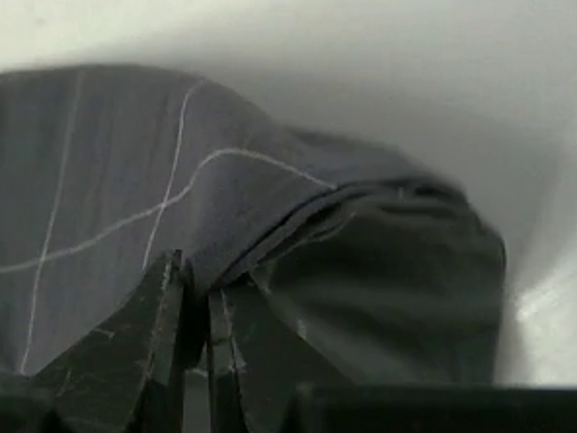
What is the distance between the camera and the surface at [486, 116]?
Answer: The surface at [486, 116] appears at a camera distance of 254 mm.
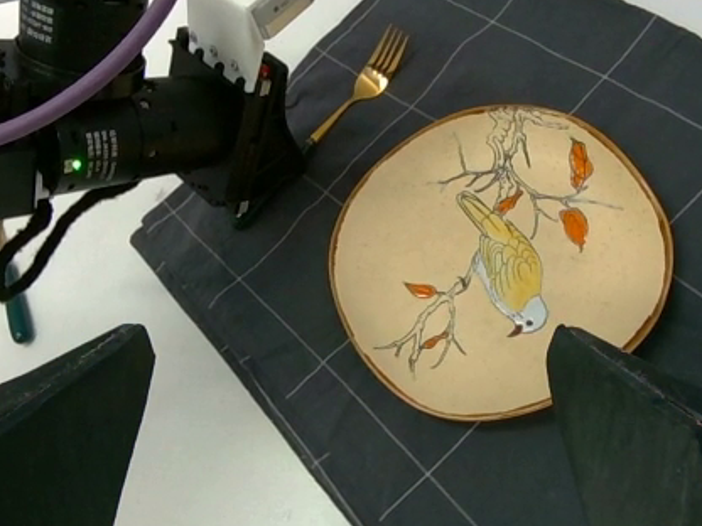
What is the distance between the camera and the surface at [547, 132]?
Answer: The surface at [547, 132] appears at a camera distance of 418 mm.
